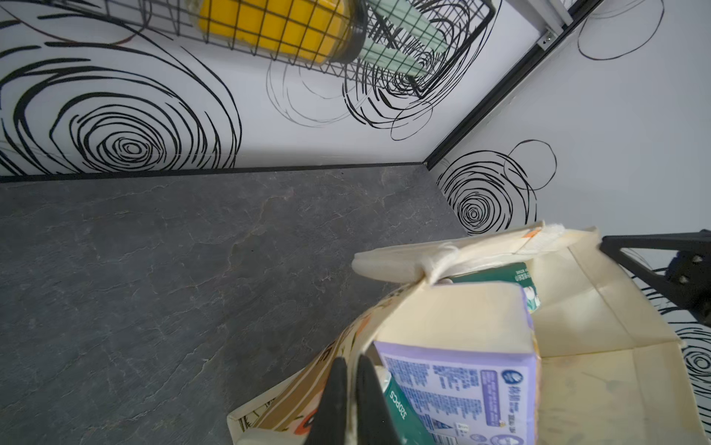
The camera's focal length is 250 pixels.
pixel (240,207) observed depth - 42 cm
real distance pixel (404,206) to pixel (121,256) - 55 cm
farther from viewpoint pixel (197,120) vs pixel (491,388) - pixel (197,120)
distance from pixel (94,331) to pixel (491,388) - 38 cm
pixel (404,206) camera depth - 65 cm
